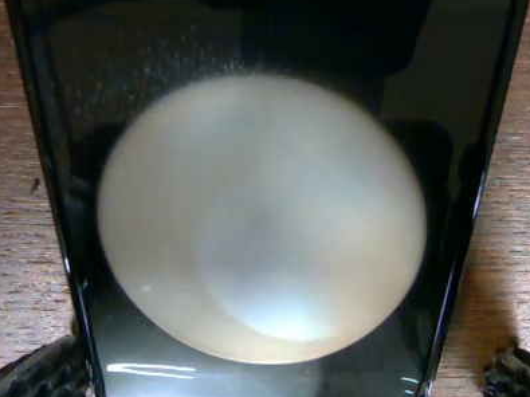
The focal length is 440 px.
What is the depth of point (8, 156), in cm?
7.8
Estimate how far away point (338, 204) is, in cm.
7.3
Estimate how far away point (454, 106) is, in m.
0.070
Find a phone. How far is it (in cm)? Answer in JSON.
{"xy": [397, 38], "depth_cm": 6.5}
